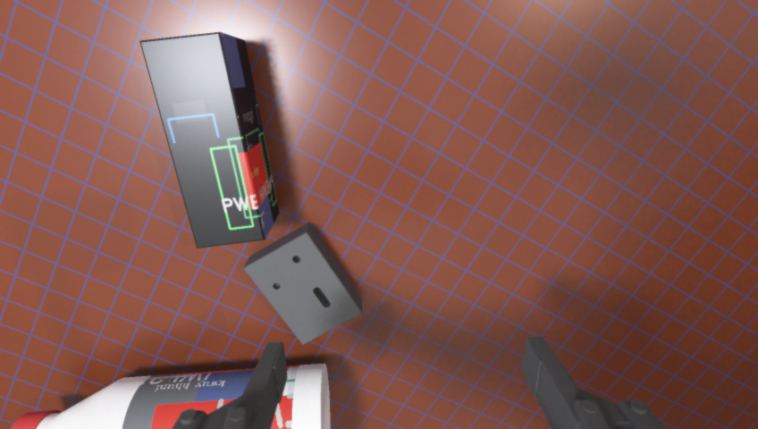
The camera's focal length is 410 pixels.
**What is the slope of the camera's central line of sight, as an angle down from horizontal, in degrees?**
71 degrees.

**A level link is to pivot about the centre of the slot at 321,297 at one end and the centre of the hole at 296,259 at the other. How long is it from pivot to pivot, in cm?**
3 cm.

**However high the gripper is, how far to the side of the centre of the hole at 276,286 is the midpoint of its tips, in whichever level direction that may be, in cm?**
6 cm.

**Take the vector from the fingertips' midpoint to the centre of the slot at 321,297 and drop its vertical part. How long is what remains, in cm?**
4 cm.

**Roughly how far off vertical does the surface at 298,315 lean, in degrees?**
90 degrees.

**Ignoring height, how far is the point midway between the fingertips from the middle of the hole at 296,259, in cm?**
5 cm.

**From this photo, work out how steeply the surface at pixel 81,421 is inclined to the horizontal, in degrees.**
63 degrees.

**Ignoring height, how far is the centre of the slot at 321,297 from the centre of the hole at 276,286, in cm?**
3 cm.

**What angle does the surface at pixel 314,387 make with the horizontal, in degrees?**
75 degrees.

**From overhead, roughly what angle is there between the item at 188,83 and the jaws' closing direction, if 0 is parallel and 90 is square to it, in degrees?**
85 degrees.

